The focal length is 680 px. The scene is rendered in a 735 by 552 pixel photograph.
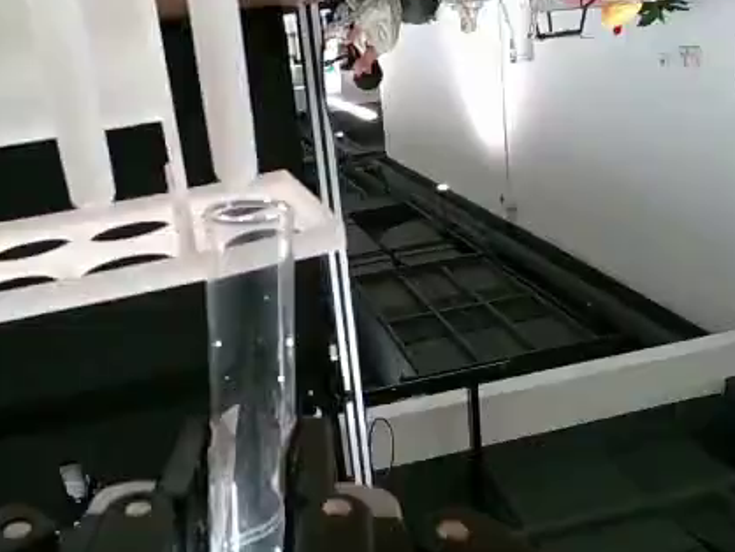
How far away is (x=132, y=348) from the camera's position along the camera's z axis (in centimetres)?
143.1

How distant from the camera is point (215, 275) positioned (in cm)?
13.4

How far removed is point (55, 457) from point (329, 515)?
1.544 meters

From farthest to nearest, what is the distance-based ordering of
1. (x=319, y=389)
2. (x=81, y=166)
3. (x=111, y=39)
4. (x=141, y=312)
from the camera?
(x=319, y=389) → (x=141, y=312) → (x=111, y=39) → (x=81, y=166)

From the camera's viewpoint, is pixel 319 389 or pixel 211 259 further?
pixel 319 389

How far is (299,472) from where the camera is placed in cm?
12.5

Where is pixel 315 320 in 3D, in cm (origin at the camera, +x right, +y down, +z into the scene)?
(-11.7, 9.8, 151.0)

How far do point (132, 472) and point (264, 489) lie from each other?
1.511m

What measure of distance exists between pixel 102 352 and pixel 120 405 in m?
0.129

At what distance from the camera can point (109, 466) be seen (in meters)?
1.490

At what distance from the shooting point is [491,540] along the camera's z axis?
104 millimetres

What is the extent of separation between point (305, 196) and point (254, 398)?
6.7 cm

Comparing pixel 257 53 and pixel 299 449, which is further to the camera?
pixel 257 53

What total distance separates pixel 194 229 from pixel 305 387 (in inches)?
55.44

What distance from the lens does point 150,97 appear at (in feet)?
0.529

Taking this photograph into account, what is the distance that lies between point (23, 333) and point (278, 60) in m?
0.768

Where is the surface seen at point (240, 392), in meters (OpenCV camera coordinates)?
(-0.026, 0.023, 0.136)

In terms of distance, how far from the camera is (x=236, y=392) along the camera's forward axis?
13.6cm

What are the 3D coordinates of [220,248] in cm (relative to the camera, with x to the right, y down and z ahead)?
(-2.9, -0.5, 13.2)

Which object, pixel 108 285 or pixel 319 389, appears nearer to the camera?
pixel 108 285

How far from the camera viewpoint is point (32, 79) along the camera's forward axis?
153 mm

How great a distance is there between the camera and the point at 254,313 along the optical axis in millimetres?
134

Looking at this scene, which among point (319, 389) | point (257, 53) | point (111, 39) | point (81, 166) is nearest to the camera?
point (81, 166)
